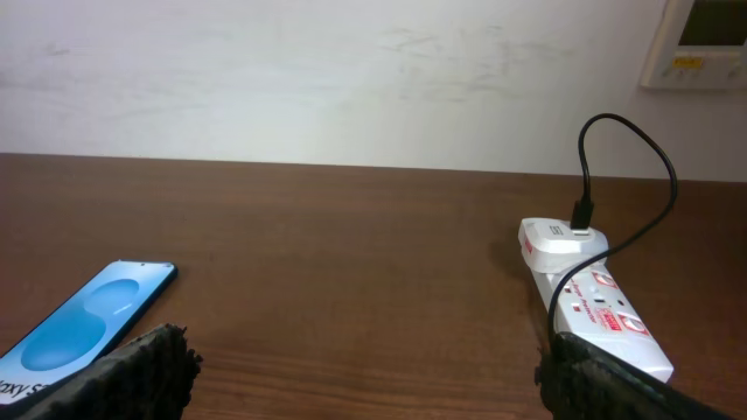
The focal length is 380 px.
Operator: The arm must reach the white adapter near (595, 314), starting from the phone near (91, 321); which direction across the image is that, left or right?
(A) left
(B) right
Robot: B
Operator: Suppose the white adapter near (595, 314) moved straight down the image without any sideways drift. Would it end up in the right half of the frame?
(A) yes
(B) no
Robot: A
